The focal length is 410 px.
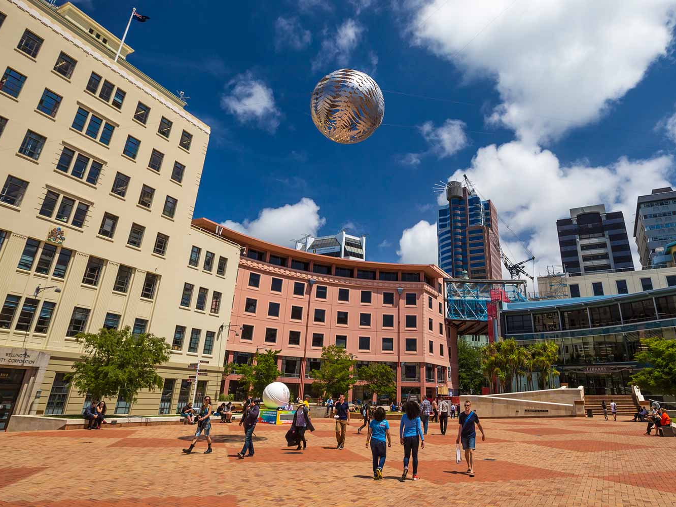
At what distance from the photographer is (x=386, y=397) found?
162 ft

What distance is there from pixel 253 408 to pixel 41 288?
62.7 feet

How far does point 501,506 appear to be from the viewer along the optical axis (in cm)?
704

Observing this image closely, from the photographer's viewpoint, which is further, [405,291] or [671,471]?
[405,291]

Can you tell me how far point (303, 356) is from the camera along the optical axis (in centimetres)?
4875

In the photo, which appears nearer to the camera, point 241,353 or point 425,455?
point 425,455

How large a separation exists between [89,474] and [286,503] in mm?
5504

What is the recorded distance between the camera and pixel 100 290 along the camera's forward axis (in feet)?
95.3

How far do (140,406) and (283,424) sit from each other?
989 centimetres

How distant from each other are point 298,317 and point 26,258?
28456mm

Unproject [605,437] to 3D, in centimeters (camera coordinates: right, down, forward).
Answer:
(1223, 842, 1733)

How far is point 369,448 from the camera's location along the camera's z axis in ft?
55.3

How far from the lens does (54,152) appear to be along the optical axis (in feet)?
91.6

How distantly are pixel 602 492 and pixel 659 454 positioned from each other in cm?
715

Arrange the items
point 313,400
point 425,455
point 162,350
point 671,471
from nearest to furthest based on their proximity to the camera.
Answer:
point 671,471 → point 425,455 → point 162,350 → point 313,400

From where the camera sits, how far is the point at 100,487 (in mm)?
9076

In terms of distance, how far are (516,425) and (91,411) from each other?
2396cm

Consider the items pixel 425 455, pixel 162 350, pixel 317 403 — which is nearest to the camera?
pixel 425 455

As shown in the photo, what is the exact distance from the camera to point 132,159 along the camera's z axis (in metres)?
32.3

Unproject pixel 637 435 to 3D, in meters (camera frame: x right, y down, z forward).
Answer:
(14.35, 8.72, 17.98)

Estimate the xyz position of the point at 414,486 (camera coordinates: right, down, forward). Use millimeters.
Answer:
(1710, 5101, 8871)

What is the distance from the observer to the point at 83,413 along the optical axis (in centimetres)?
2312
